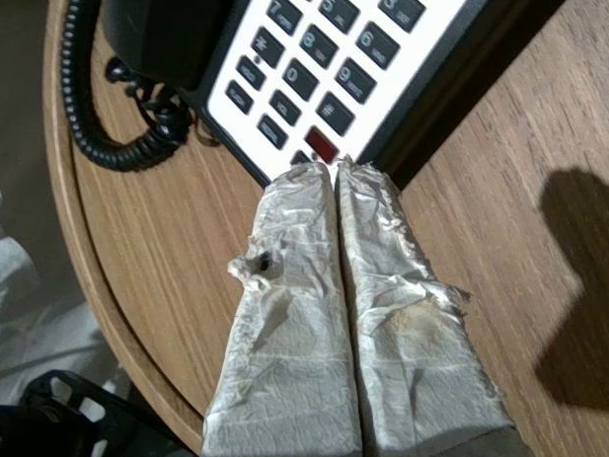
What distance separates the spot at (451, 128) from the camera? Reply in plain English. The spot at (451, 128) sits 24.6 cm from the camera.
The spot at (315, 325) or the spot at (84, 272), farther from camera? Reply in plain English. Of the spot at (315, 325) and the spot at (84, 272), the one with the larger depth is the spot at (84, 272).
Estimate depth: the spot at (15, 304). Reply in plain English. The range from the camera to the spot at (15, 304) is 63.6 cm.
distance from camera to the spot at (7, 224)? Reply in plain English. The spot at (7, 224) appears at a camera distance of 58.8 cm.
